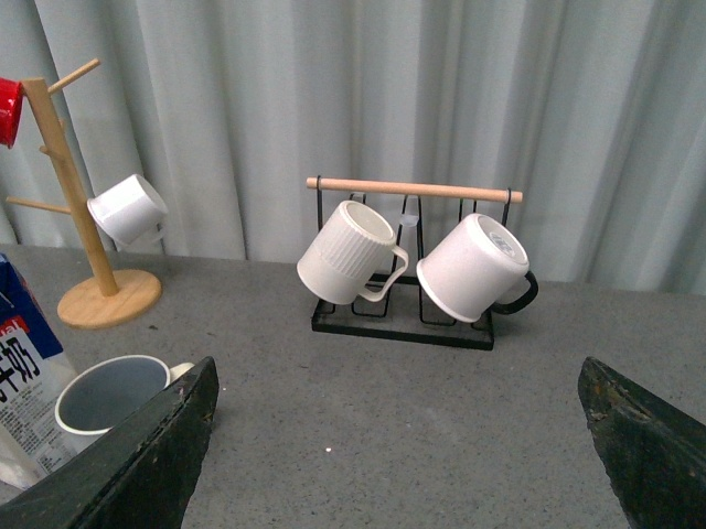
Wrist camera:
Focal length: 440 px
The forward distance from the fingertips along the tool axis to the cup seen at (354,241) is 347 millimeters.
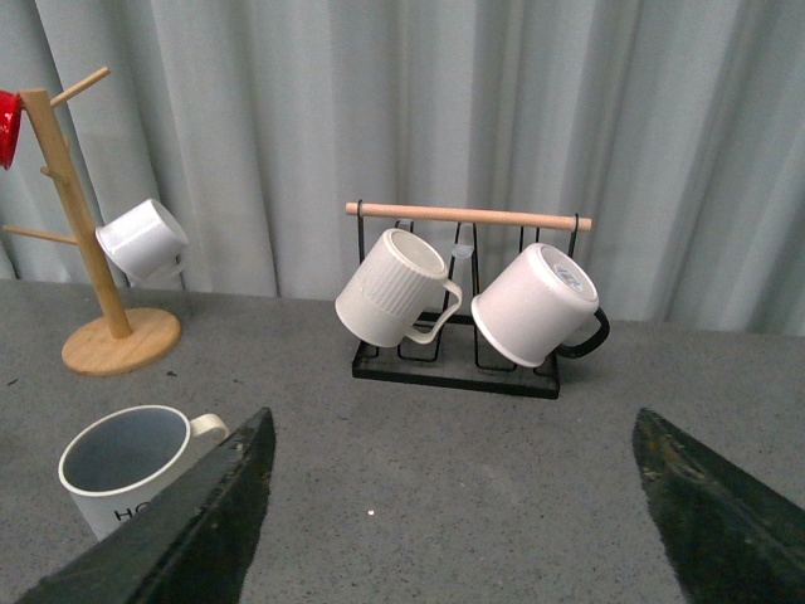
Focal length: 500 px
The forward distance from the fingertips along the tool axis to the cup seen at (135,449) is 197 millimeters.
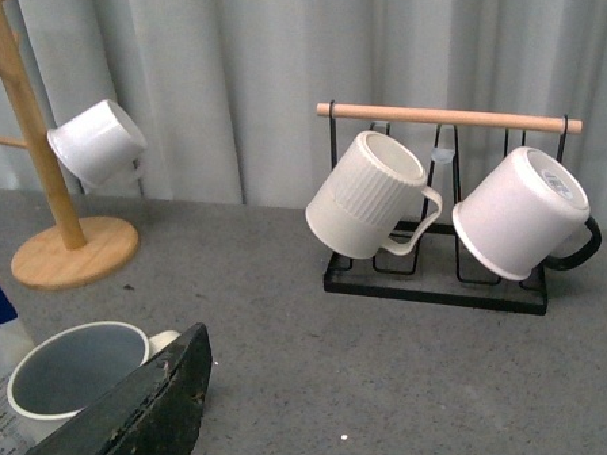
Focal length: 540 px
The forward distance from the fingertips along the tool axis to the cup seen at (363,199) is 347 millimeters.
